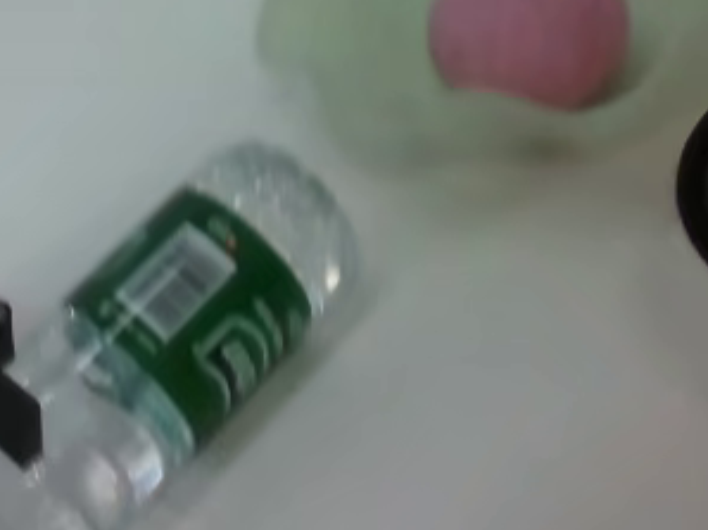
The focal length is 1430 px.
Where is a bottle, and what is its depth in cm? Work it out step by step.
Pixel: (207, 298)
Edge pixels: (53, 318), (195, 451)
Size in the image = √((195 - 53)² + (451 - 318)²) = 195 px
Actual size ≈ 5.7 cm
Distance = focal length · actual size / size in the image = 1430 · 5.7 / 195 = 41.8 cm
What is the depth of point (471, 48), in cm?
47.2
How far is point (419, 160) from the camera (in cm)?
50.6
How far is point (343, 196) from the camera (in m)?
0.51
